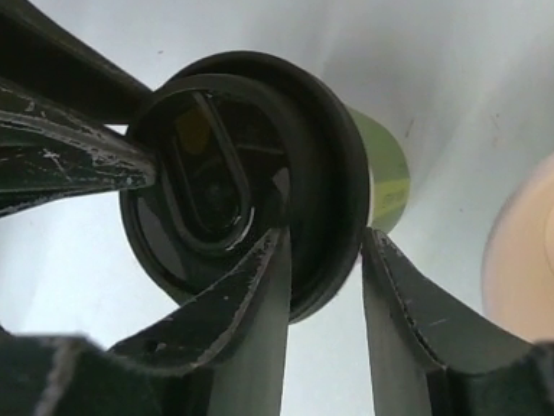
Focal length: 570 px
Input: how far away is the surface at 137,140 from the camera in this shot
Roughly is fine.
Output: approx. 178 millimeters
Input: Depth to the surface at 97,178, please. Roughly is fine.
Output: approx. 166 millimeters
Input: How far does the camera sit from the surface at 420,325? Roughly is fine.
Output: approx. 83 millimeters
